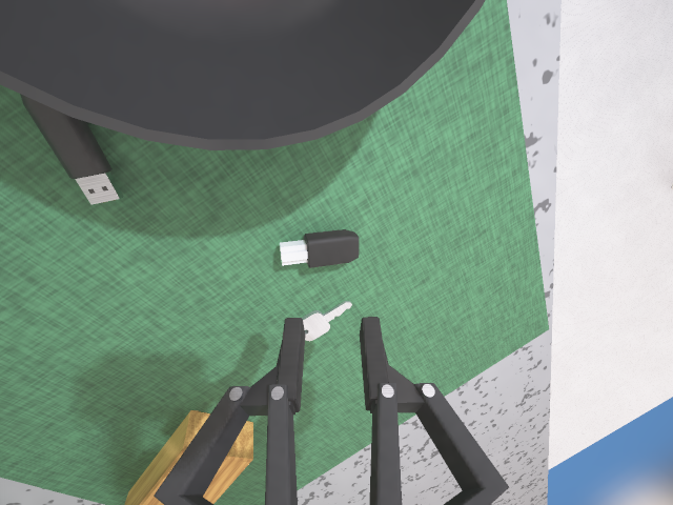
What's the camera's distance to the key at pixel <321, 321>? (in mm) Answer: About 188 millimeters
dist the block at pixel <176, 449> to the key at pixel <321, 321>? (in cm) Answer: About 12.9 centimeters
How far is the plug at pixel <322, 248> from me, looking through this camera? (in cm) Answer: About 15.1 centimeters
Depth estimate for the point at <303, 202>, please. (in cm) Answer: About 15.1 centimeters
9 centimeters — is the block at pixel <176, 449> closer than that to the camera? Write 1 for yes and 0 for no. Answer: 0
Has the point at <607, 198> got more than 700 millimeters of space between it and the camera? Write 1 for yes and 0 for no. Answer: 1
